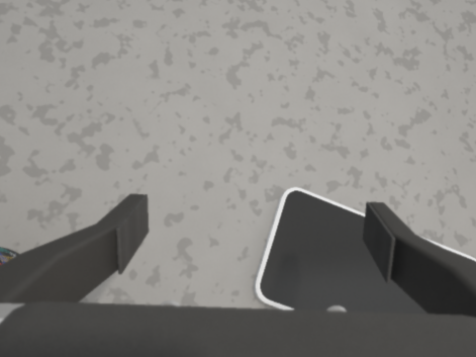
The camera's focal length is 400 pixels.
(1) Which is closest to the gripper fingers — the phone or the spot at pixel (392, 10)? Reply in plain English.
Solution: Comparing distances from the fingertips to the phone and to the spot at pixel (392, 10), the shorter one belongs to the phone.
